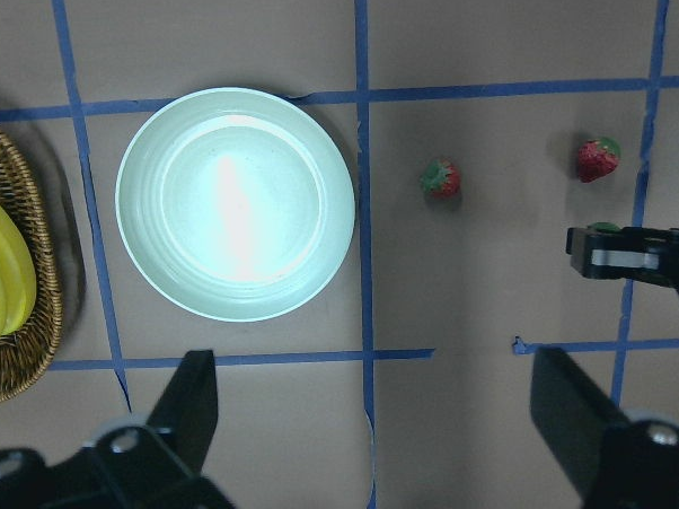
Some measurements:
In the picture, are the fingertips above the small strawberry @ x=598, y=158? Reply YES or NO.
NO.
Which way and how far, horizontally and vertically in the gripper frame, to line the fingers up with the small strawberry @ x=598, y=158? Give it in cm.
It's 19 cm to the right and 4 cm up in the gripper's frame.
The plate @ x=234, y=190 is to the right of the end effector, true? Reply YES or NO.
NO
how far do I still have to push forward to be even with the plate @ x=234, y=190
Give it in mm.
297 mm.
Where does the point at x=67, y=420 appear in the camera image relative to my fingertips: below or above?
In the camera image, the point at x=67, y=420 is below the fingertips.
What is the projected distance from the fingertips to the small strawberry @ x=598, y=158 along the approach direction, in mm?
Roughly 282 mm.
